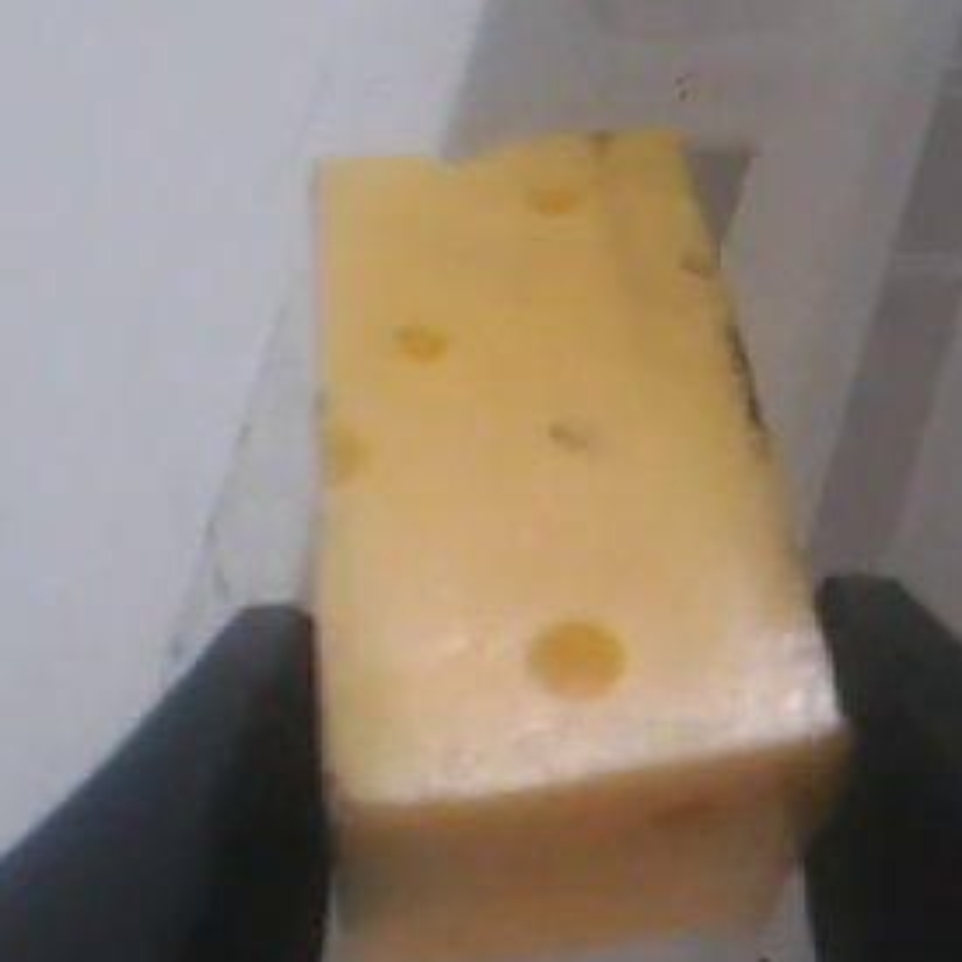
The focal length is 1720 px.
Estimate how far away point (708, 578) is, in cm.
10.8
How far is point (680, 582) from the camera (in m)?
0.108
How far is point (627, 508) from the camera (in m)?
0.113
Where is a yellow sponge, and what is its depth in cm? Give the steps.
Pixel: (550, 540)
Edges: (311, 576), (787, 516)
Apparent size = sqrt((787 - 311)^2 + (576 - 516)^2) = 480 px
Real size ≈ 3.1 cm
Depth = focal length * real size / apparent size = 1720 * 3.1 / 480 = 11.1 cm
